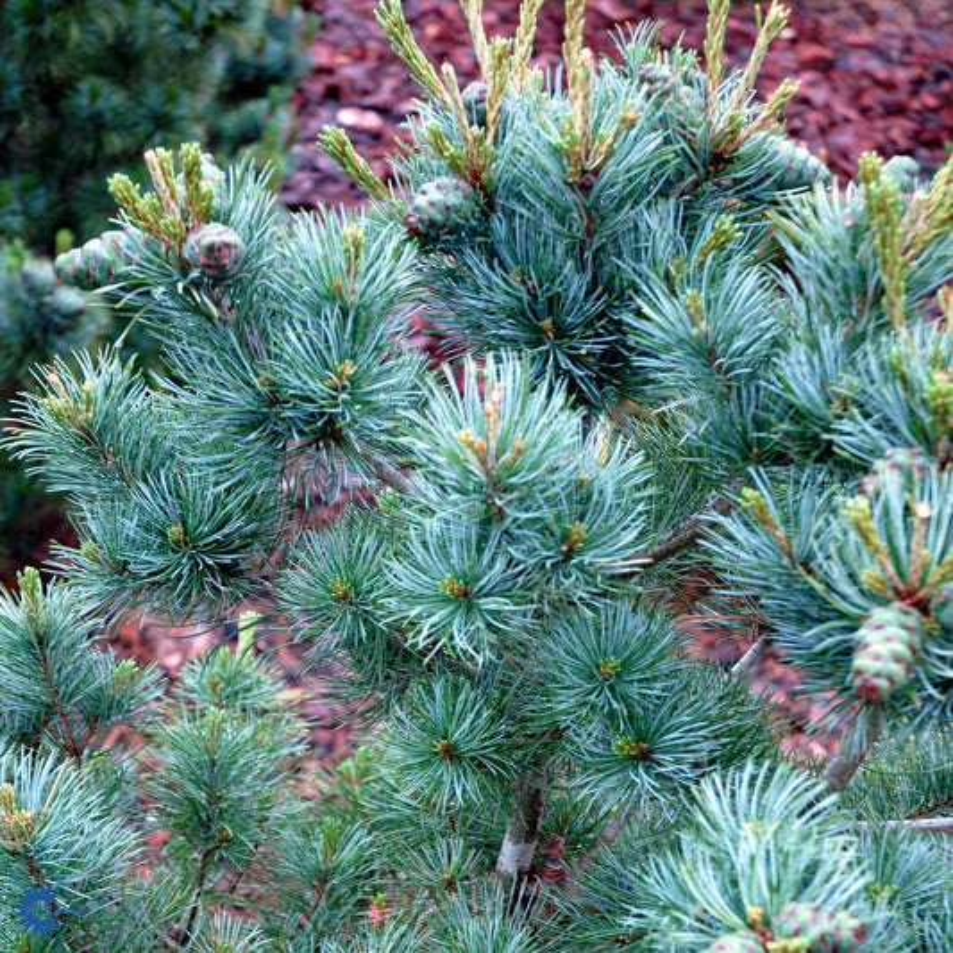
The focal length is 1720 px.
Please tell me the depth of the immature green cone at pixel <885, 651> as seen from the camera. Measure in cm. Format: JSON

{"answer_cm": 84.9}

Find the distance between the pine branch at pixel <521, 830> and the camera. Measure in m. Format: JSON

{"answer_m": 1.227}

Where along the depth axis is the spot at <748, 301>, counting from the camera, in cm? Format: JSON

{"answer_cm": 99.4}

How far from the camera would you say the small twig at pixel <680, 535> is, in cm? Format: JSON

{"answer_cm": 111.5}

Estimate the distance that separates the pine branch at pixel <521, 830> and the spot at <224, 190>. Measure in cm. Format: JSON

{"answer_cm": 49.7}

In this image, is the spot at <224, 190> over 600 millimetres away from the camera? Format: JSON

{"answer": true}

